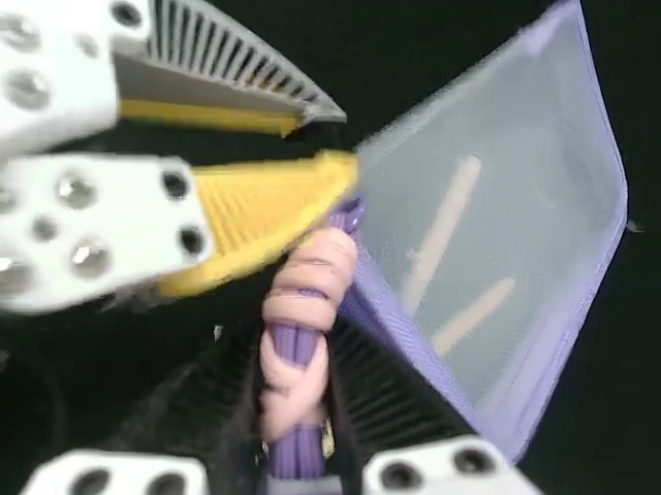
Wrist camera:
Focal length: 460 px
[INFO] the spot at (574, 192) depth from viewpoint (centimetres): 27
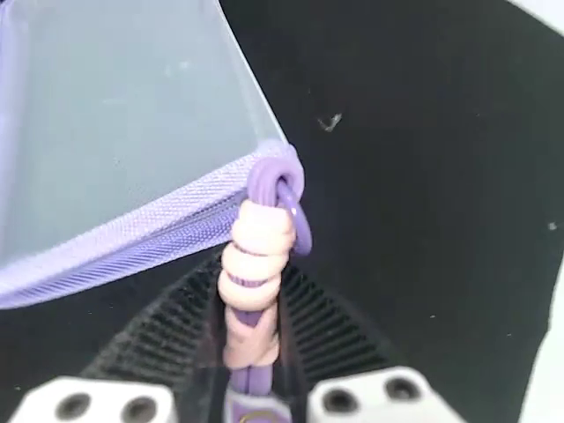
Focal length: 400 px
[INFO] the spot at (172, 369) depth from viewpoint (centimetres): 9
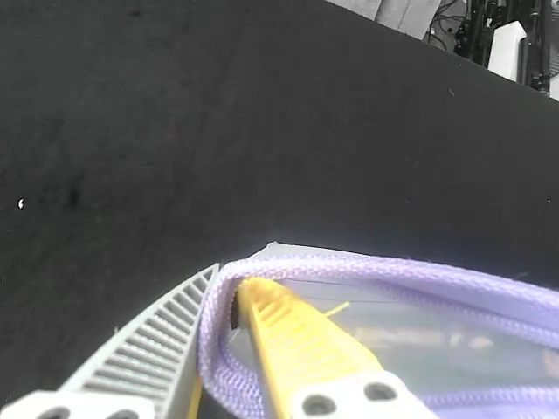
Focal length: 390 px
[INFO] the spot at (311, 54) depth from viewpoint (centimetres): 36
